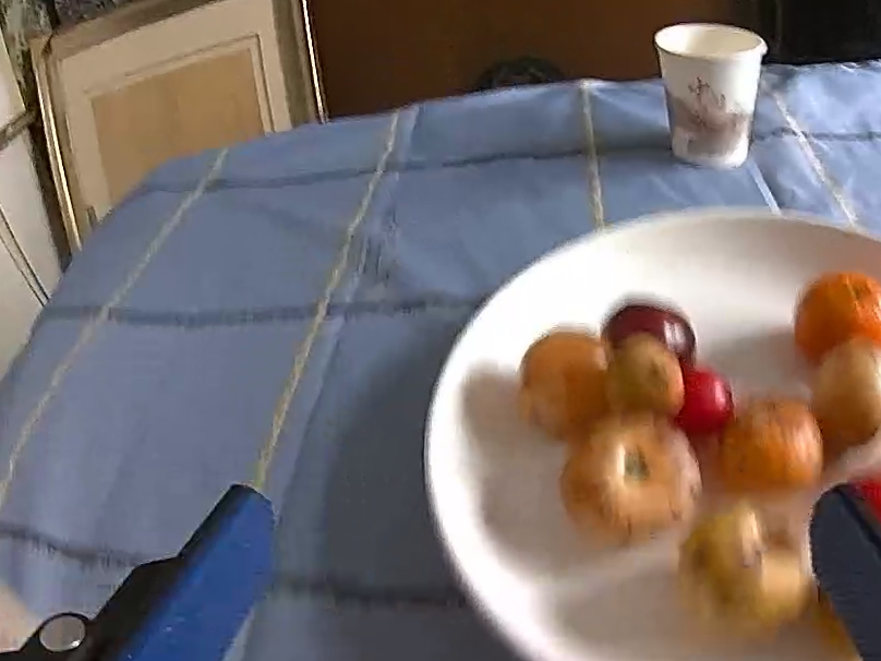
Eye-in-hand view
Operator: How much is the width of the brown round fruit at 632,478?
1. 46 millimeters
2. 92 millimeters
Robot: 1
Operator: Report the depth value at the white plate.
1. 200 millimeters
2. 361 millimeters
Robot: 1
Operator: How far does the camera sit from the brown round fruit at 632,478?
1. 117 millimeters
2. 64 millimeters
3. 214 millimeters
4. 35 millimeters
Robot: 3
